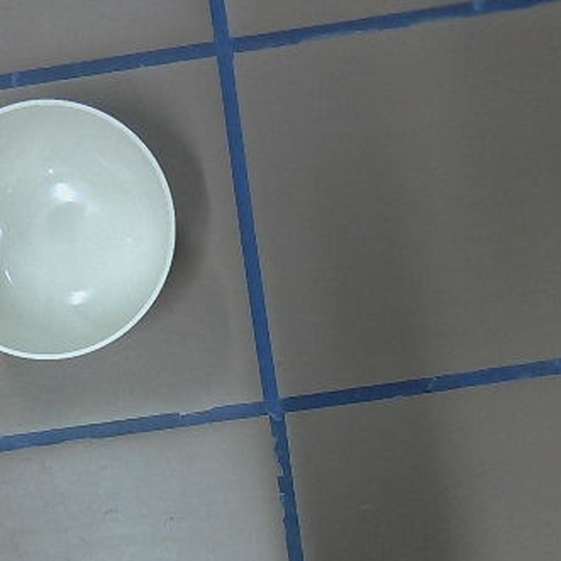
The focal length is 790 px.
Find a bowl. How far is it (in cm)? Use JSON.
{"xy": [46, 205], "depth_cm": 51.5}
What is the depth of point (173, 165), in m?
0.523
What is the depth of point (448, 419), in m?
0.517
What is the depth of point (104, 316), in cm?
50.8
